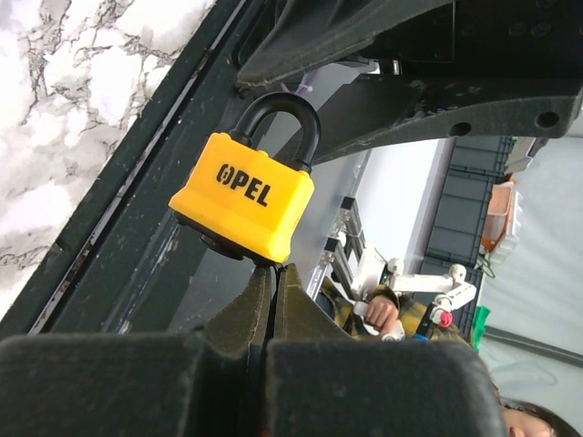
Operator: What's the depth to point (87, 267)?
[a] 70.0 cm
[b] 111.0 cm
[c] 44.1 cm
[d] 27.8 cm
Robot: [d]
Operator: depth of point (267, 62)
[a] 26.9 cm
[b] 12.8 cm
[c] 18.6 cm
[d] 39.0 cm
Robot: [b]
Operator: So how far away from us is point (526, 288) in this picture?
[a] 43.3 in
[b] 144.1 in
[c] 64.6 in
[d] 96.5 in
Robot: [d]
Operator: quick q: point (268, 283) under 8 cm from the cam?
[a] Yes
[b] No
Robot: [b]
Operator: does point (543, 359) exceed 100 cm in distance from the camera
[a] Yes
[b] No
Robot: [a]
